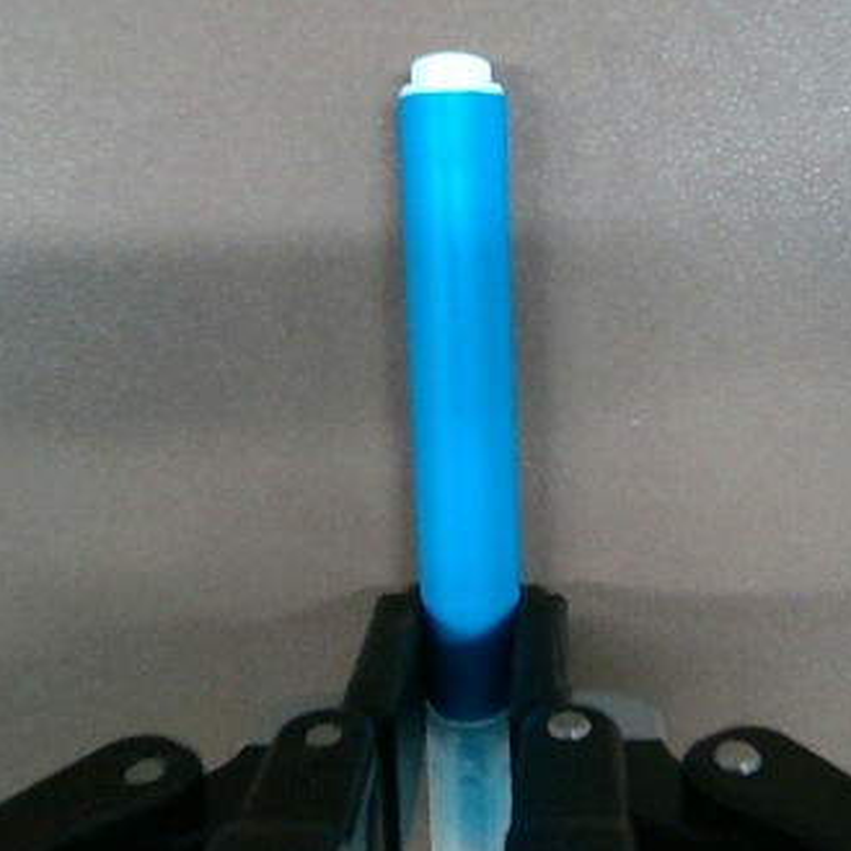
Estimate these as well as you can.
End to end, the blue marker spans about 9.8 centimeters.
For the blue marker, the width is 1.4 centimeters.
